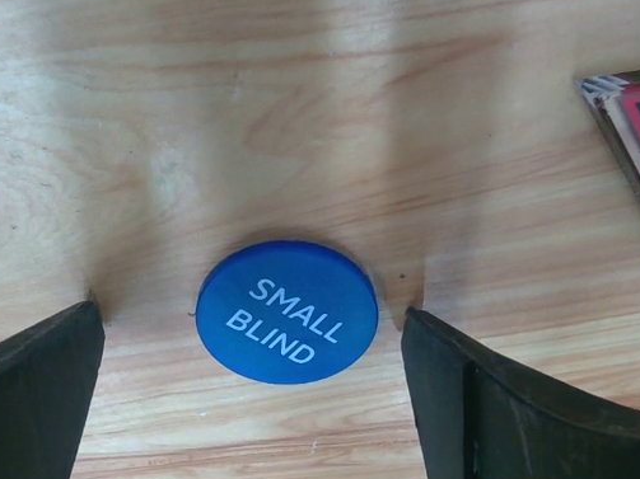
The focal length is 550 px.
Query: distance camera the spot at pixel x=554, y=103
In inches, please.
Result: Close to 4.7 in.
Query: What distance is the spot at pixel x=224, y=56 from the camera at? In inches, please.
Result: Around 4.3 in.
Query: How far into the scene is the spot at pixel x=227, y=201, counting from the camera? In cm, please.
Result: Its depth is about 12.8 cm.
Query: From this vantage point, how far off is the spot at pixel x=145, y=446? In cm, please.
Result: That's 17.9 cm.
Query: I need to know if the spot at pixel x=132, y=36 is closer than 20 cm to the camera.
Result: Yes
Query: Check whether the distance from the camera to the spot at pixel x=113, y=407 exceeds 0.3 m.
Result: No
